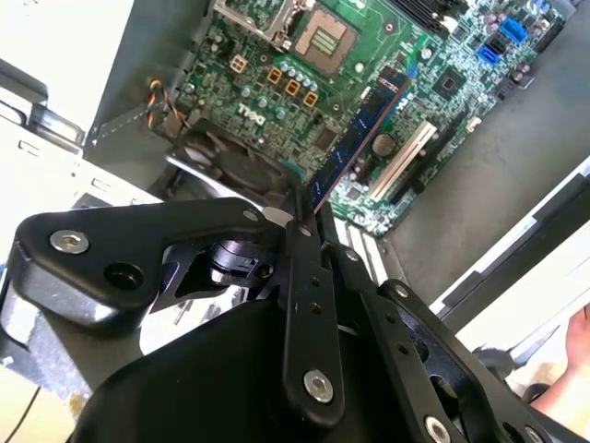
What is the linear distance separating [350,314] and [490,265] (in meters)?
0.17

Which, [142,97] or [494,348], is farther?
[494,348]

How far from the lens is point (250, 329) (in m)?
0.08

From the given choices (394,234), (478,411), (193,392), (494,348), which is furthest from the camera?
(494,348)

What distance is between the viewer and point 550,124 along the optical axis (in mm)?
260

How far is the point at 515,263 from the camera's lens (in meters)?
0.22

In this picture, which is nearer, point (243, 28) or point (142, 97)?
point (142, 97)

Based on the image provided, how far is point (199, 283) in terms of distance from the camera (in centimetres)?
10.2

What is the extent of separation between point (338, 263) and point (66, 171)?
0.16m

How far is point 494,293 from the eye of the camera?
229 mm

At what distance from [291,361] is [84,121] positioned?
0.610ft

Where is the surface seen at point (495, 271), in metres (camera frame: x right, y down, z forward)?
(0.123, 0.031, 0.222)

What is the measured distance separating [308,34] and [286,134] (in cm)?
8.6

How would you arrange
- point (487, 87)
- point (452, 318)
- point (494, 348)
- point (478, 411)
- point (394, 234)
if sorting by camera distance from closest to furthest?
point (478, 411) < point (452, 318) < point (487, 87) < point (394, 234) < point (494, 348)

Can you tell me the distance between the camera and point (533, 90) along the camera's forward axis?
293 mm

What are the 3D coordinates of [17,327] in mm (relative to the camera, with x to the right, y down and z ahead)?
(-56, 21, 72)

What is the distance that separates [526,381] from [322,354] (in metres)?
0.96

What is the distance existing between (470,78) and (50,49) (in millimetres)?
308

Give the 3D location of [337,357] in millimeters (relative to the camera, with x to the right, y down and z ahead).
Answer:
(8, 27, 71)

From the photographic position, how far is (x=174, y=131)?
28.4cm

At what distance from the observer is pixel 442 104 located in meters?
0.33

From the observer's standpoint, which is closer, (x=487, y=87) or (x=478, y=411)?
(x=478, y=411)

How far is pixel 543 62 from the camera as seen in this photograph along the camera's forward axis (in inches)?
11.68
